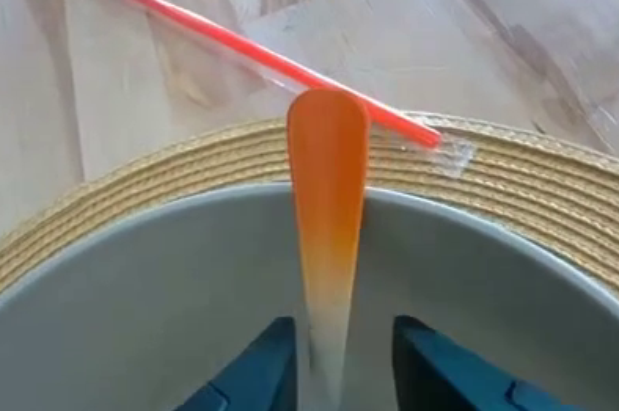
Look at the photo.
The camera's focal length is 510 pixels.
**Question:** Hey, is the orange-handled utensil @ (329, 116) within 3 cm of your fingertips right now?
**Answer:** no

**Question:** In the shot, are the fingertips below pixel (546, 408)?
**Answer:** no

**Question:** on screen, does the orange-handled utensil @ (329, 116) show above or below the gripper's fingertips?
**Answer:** above

